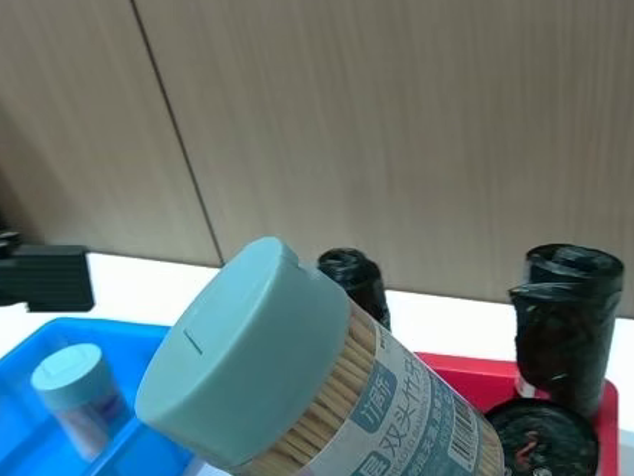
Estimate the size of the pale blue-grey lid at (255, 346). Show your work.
True size ≈ 4.2 cm
Edges: (182, 444), (315, 266)
Size in pixels = sqrt((315 - 182)^2 + (444 - 266)^2) = 222 px
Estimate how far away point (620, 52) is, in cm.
37.2
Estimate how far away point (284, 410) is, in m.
0.10
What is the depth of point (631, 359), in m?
0.44
